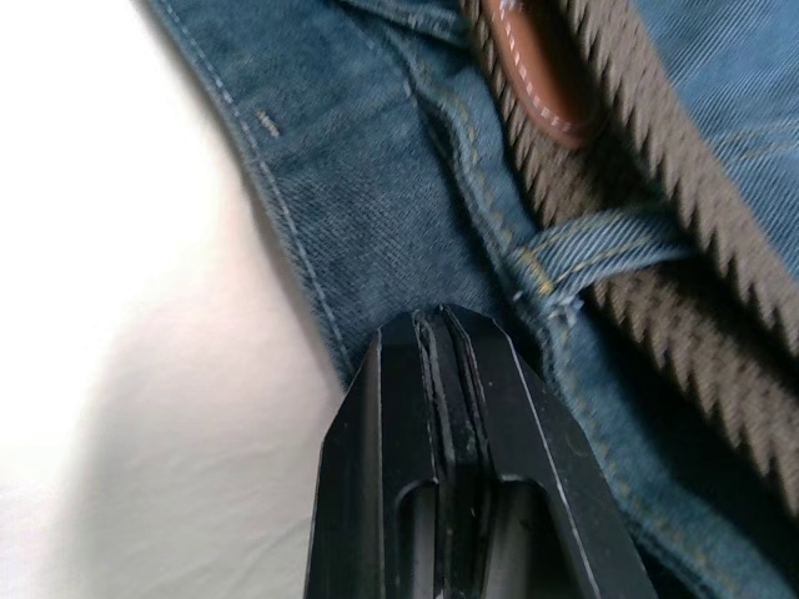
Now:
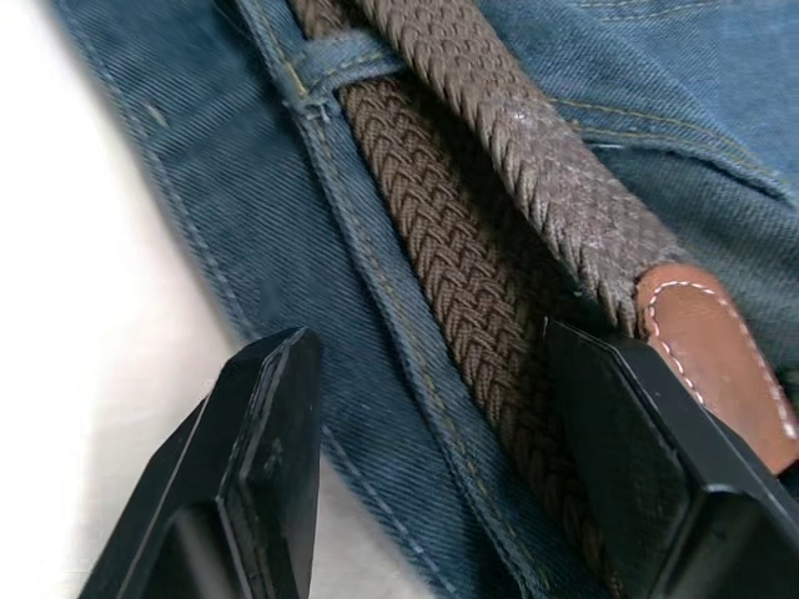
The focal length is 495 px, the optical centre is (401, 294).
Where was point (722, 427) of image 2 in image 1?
on the gripper
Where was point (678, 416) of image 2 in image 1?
on the gripper
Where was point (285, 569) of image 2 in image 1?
on the gripper
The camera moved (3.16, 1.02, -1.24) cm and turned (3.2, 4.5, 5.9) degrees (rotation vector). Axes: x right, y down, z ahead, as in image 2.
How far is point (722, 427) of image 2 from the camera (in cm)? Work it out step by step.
Same point in image 1: it moves with the camera, so can't triangulate
Depth by eye ≈ 6.2 cm
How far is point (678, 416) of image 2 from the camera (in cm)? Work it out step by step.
Same point in image 1: it moves with the camera, so can't triangulate
Depth by eye ≈ 6.3 cm
